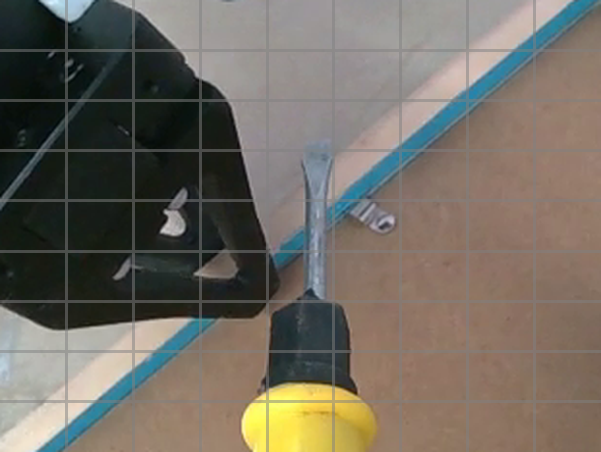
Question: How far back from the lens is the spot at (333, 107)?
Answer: 29.8 cm

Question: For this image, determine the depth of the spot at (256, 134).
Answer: 30.5 cm

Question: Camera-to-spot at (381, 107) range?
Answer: 28.9 cm

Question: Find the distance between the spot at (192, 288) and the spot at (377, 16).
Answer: 16.8 cm

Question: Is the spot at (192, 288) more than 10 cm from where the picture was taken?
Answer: Yes

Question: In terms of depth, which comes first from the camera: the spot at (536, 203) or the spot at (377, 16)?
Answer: The spot at (536, 203)

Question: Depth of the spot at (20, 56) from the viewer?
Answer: 15.9 cm

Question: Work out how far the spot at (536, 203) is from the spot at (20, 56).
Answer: 14.9 cm

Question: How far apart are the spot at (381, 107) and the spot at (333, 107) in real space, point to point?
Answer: 2.0 cm

